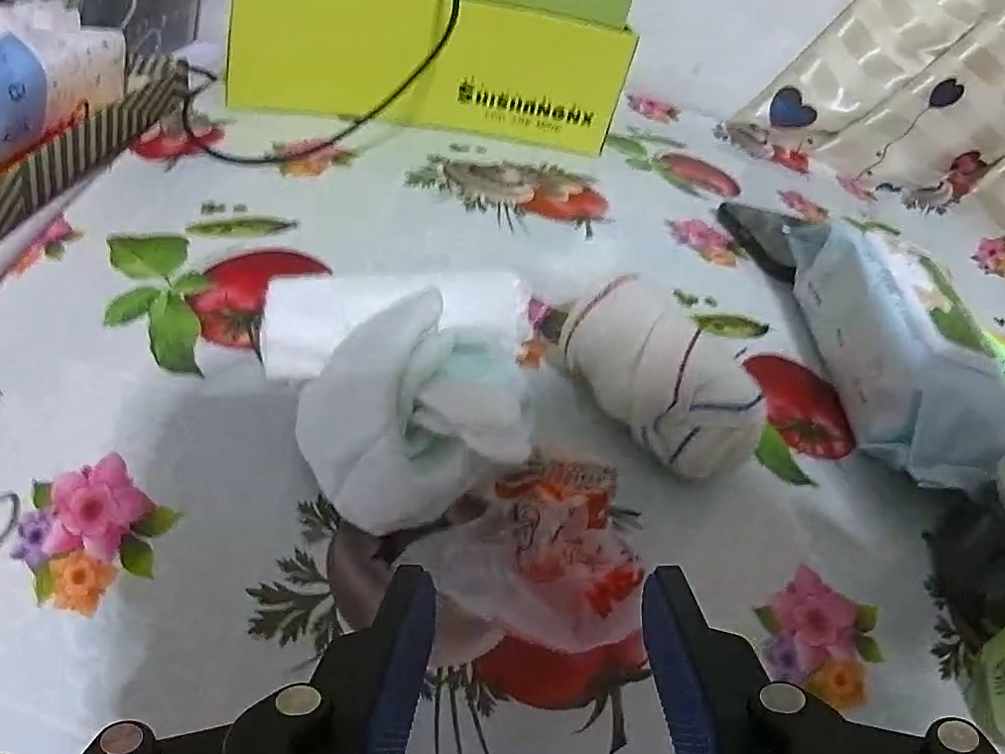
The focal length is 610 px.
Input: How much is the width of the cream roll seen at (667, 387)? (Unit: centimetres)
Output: It measures about 4.4 cm.
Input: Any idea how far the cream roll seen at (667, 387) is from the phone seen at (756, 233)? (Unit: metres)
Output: Approximately 0.223 m.
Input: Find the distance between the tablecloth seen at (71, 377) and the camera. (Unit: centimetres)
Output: I'd estimate 18.0 cm.
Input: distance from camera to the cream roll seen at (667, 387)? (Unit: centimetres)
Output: About 19.7 cm from the camera.
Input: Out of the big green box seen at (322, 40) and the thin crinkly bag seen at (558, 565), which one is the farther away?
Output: I'd go with the big green box.
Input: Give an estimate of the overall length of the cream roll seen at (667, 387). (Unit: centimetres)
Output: Approximately 8.4 cm.
